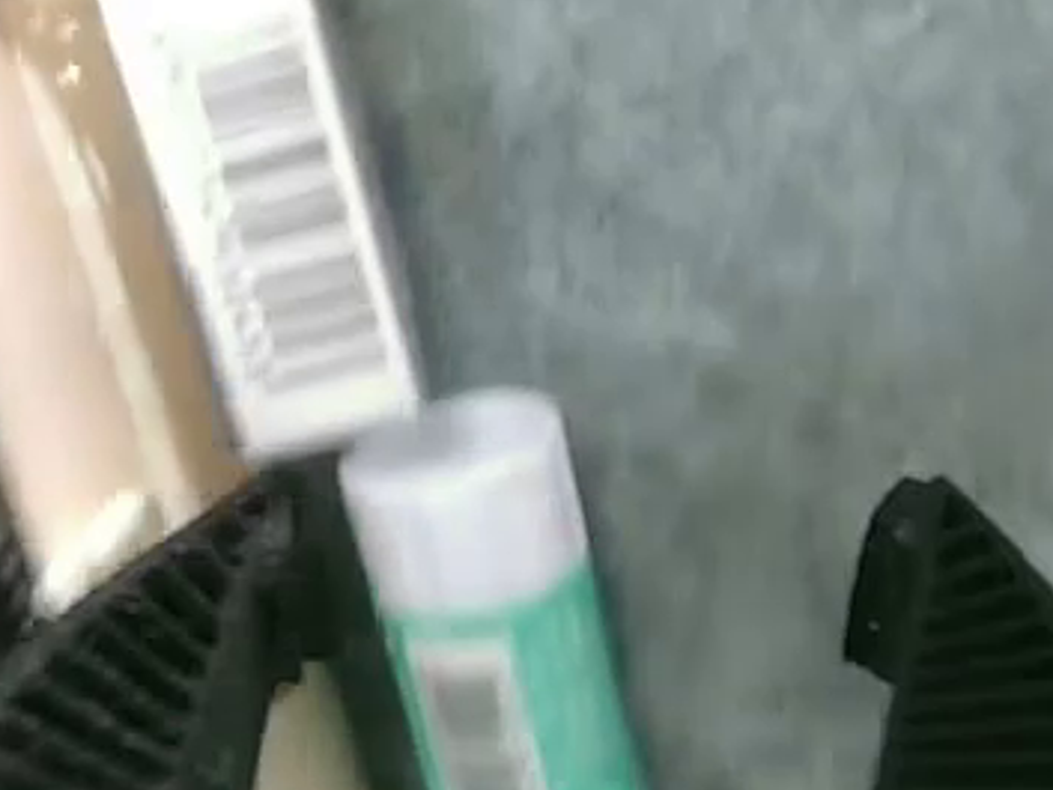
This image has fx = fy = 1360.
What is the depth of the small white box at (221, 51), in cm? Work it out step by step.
Physical span ≈ 1.5 cm
Opposite edges: (125, 82), (321, 21)
Span in the image = √((321 − 125)² + (82 − 21)²) = 205 px
Depth = focal length × physical span ÷ span in the image = 1360 × 1.5 ÷ 205 = 10.0 cm
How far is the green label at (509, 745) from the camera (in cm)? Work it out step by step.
Physical span ≈ 1.9 cm
Opposite edges: (416, 767), (629, 719)
Span in the image = √((629 − 416)² + (767 − 719)²) = 218 px
Depth = focal length × physical span ÷ span in the image = 1360 × 1.9 ÷ 218 = 11.9 cm
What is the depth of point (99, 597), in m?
0.107
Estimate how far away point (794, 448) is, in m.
0.120
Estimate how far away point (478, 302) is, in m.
0.117
